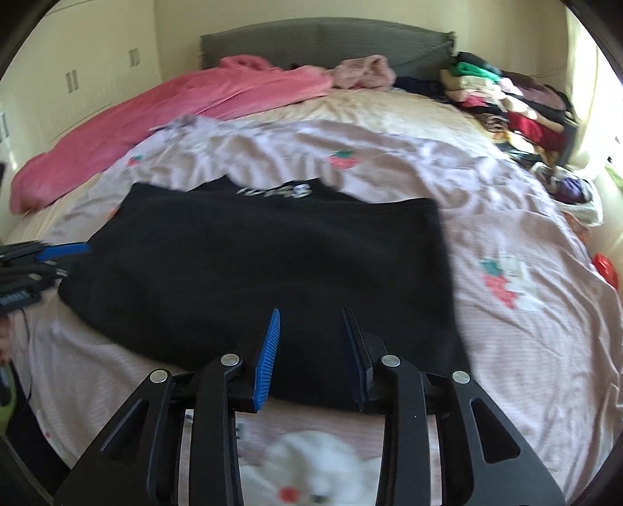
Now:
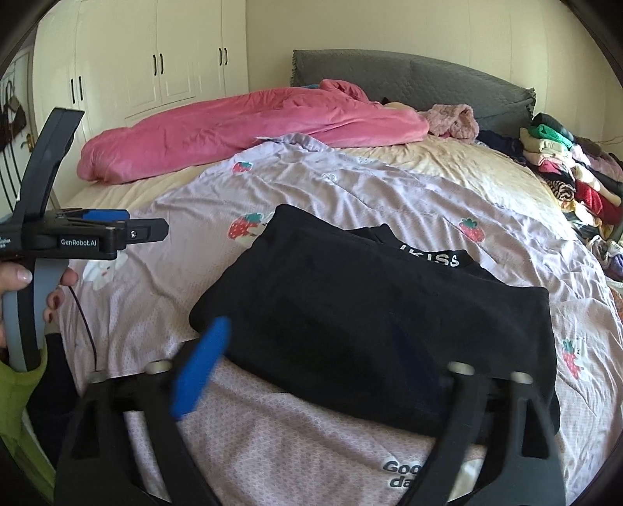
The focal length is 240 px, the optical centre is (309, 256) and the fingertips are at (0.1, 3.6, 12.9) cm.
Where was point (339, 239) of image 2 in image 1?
[168, 199]
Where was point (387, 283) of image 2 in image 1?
[203, 228]
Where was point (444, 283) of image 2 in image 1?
[276, 215]
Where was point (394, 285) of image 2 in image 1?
[209, 228]
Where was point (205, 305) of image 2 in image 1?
[67, 282]
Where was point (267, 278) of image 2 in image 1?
[107, 248]
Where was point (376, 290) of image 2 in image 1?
[189, 235]
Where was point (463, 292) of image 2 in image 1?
[300, 220]
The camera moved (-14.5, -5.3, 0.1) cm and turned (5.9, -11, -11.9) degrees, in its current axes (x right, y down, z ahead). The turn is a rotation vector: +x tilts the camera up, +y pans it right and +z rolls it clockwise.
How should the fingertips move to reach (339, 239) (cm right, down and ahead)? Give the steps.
Match in image 1: (168, 199)
Lens distortion: too large to triangulate
Estimated depth: about 29.9 cm
Right of the camera = (x - centre x) * depth / focal length = (339 - 309) * 29.9 / 240 = 3.7 cm
Down from the camera = (y - centre y) * depth / focal length = (239 - 256) * 29.9 / 240 = -2.1 cm
From the fingertips = (right, down, depth) - fingertips = (3.7, -2.1, 29.9) - (0.1, 3.6, 12.9) = (3.6, -5.7, 17.0) cm
If I closed now, would that point be between the fingertips? no
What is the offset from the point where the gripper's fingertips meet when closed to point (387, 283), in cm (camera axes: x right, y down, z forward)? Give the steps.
Match in image 1: (203, 228)
Lens distortion: too large to triangulate
Estimated depth: about 25.1 cm
Right of the camera: about 8.5 cm
Down from the camera: about 3.1 cm
From the fingertips = (right, down, depth) - fingertips = (8.5, 3.1, 25.1) - (0.1, 3.6, 12.9) = (8.4, -0.5, 12.2) cm
If I closed now, would that point be between the fingertips? no
